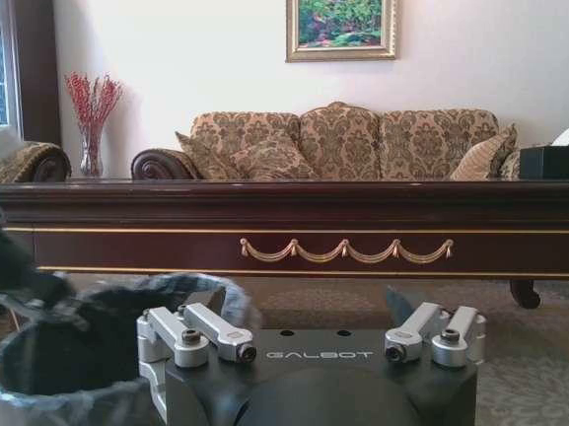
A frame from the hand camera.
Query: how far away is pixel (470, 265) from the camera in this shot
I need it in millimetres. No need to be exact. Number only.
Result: 812
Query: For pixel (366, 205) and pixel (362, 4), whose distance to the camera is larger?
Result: pixel (362, 4)
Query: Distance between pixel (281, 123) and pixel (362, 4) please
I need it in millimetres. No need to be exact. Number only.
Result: 1076
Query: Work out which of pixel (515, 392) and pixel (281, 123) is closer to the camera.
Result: pixel (515, 392)
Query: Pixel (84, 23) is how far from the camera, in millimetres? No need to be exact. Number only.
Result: 2934
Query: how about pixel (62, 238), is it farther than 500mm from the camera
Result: yes
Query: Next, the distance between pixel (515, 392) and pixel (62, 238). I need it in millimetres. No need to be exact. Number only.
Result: 1125
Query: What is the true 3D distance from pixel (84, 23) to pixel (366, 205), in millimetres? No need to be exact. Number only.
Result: 3089
